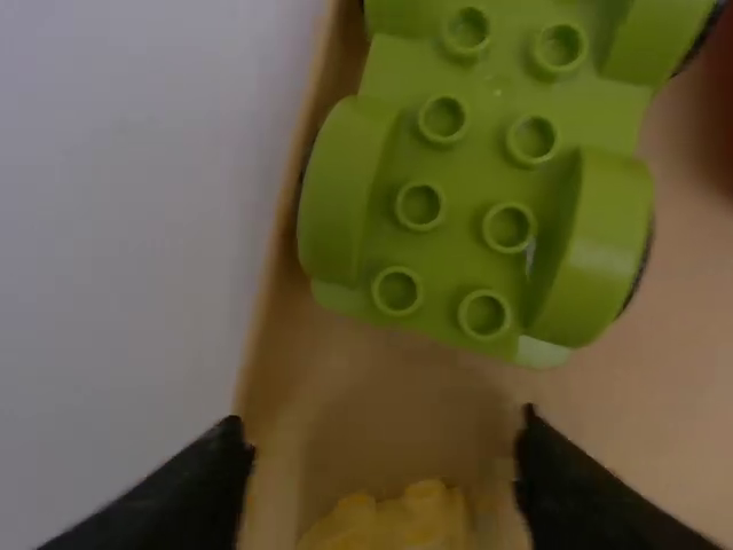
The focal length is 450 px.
Tell me the sideways offset of the lime-green wheeled block at (477, 203) relative to the end effector.
0.019 m right
How far forward of the tool tip is the lime-green wheeled block at (477, 203), along the tool axis?
about 0.013 m
how much up/down does the arm need to go, in the gripper's frame, to face the lime-green wheeled block at (477, 203) straight on
0.048 m up
